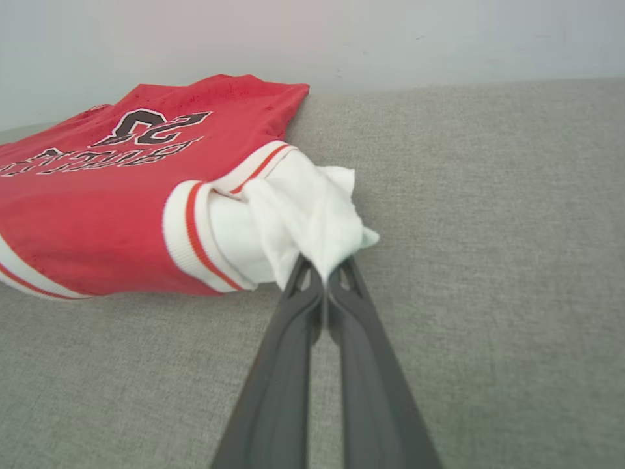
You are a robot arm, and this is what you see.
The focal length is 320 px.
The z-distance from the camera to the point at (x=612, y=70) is 0.364 m.
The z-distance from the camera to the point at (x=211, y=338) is 0.164 m.
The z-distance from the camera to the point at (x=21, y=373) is 0.176 m.
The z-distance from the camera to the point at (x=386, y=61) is 0.421 m.
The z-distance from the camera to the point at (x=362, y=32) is 0.397 m.
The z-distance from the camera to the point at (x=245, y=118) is 0.285 m.
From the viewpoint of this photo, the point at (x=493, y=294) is 0.148 m away.
